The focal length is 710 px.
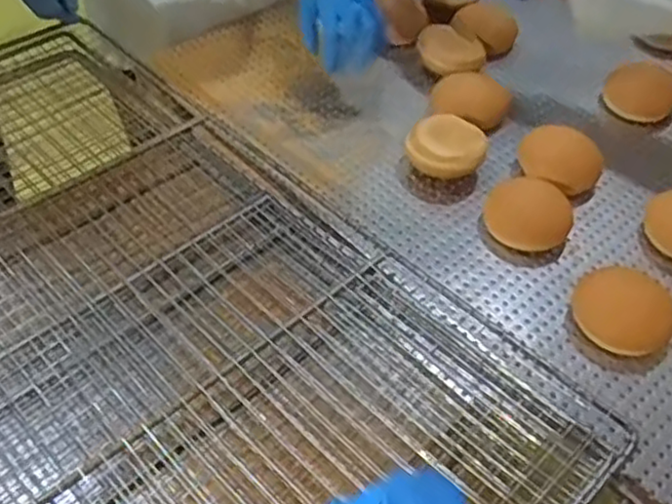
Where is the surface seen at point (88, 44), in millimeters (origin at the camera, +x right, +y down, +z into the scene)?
(-343, -287, 989)

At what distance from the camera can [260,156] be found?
0.85 meters

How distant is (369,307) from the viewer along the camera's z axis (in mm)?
700

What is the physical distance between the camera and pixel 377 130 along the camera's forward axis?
0.93 m

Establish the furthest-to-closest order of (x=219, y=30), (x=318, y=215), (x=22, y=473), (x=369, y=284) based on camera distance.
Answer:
(x=219, y=30)
(x=318, y=215)
(x=369, y=284)
(x=22, y=473)

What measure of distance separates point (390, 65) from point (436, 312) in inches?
17.88

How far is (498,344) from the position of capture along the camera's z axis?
0.68 m

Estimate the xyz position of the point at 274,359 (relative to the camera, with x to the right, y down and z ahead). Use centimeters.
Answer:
(-5.7, 9.9, 65.9)

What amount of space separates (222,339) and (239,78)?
0.45 meters

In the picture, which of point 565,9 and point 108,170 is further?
point 565,9

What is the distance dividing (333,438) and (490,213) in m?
0.34

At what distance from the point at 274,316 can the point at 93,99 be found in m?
0.42

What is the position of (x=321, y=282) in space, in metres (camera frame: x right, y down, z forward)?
(-0.015, 0.031, 0.719)

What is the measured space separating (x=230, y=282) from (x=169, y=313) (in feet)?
0.22

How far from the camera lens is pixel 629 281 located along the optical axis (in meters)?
0.73

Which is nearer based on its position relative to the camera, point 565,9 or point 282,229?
point 282,229

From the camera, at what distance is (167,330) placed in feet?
2.22

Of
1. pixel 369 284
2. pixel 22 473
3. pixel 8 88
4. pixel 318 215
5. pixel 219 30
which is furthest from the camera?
pixel 219 30

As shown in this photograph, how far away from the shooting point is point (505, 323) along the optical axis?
717 millimetres

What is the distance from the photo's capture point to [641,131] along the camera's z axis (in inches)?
37.83

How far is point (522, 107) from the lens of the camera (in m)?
0.96

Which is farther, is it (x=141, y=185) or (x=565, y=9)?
(x=565, y=9)

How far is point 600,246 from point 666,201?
9.1 cm
